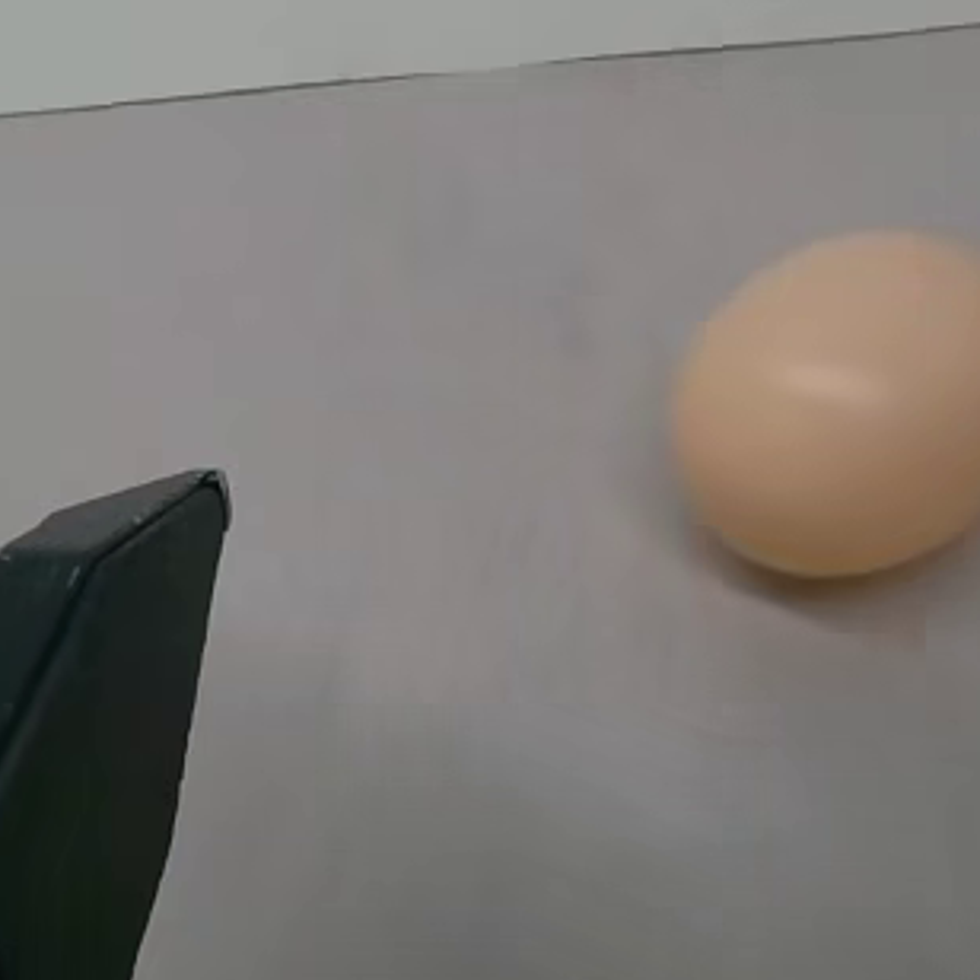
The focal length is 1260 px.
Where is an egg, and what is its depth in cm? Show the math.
Pixel: (863, 402)
Opposite edges: (857, 233), (857, 577)
Apparent span = 577 - 233 = 344 px
Physical span: about 4.1 cm
Depth = focal length * physical span / apparent span = 1260 * 4.1 / 344 = 15.0 cm
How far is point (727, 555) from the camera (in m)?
0.162
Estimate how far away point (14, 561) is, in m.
0.076
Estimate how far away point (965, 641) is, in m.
0.152
